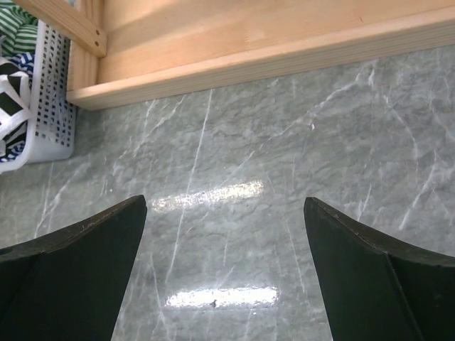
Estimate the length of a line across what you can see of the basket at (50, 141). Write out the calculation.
True size ~ 21.0 cm
Edge pixels: (35, 162), (68, 39)
Size in pixels = sqrt((68 - 35)**2 + (162 - 39)**2) = 127 px
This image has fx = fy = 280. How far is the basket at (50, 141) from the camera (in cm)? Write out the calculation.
Depth = focal length * true size / size in pixels = 280 * 21.0 / 127 = 46.3 cm
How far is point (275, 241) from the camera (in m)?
0.35
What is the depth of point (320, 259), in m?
0.12
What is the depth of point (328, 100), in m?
0.36
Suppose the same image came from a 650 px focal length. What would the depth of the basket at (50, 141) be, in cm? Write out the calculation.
Depth = focal length * true size / size in pixels = 650 * 21.0 / 127 = 107.5 cm
